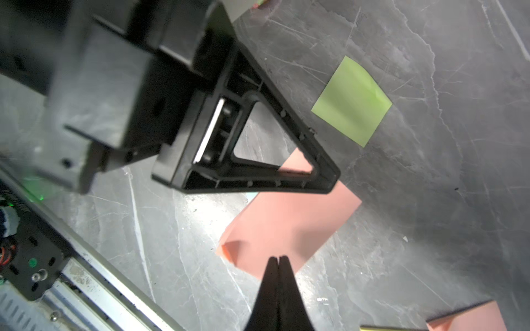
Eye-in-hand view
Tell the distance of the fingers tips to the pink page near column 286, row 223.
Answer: 0.024 m.
